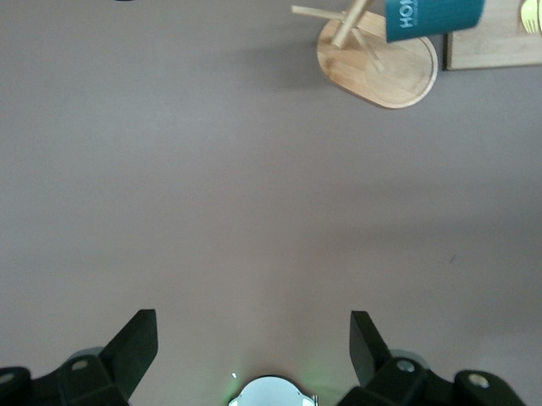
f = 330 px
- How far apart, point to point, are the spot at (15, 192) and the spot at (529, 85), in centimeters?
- Roughly 99.5 cm
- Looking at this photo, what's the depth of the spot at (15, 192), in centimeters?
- Roughly 64.7 cm
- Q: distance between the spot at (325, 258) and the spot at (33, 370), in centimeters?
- Roughly 69.4 cm
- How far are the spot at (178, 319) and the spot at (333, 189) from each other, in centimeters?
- Roughly 42.3 cm
